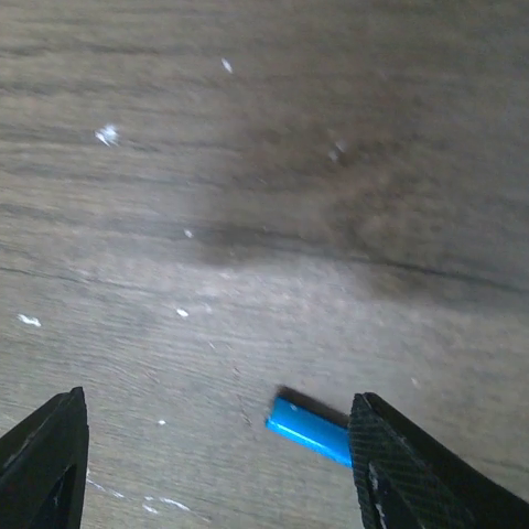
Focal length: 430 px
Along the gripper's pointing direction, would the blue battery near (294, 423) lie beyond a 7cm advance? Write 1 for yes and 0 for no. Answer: 0
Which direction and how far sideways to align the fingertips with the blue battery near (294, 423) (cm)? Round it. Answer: 2 right
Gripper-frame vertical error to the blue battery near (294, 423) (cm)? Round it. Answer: 3 down
